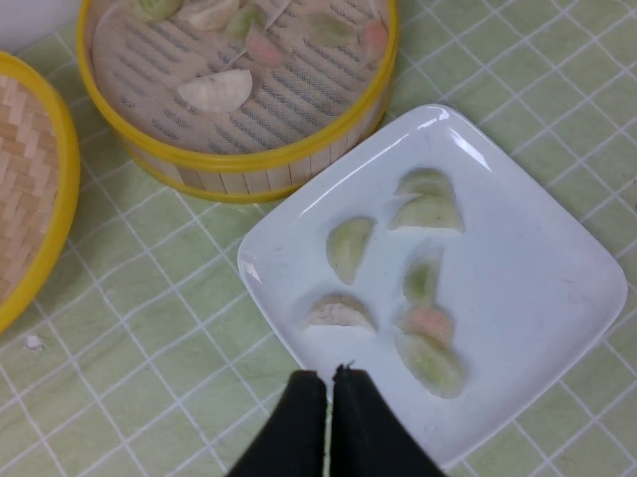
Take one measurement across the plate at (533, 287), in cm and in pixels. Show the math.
Actual span ~ 23.5 cm
Edge pixels: (322, 172), (538, 395)
Apparent span = sqrt((538 - 322)**2 + (395 - 172)**2) = 310 px
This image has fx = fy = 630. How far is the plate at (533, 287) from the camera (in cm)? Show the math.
Distance = focal length * actual span / apparent span = 630 * 23.5 / 310 = 47.8 cm
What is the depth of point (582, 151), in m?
0.534
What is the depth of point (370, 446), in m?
0.086
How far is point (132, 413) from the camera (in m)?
0.471
